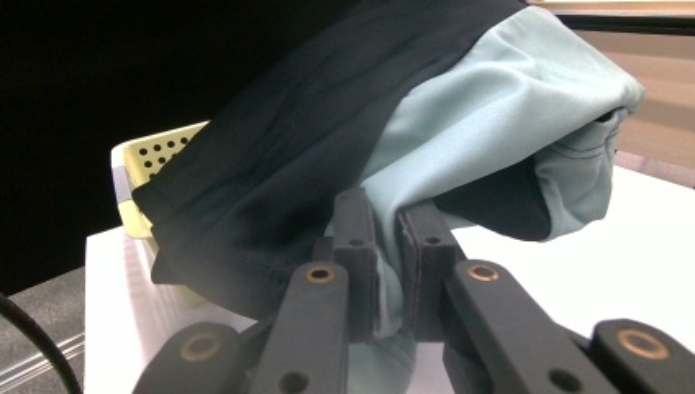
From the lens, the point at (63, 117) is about 92.4cm away.
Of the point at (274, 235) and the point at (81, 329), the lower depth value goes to the point at (274, 235).
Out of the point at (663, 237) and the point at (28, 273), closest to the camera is the point at (663, 237).
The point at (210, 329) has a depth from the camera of 6.0cm.
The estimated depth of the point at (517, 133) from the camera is 9.4cm.
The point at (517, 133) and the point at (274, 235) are 7.7cm apart.
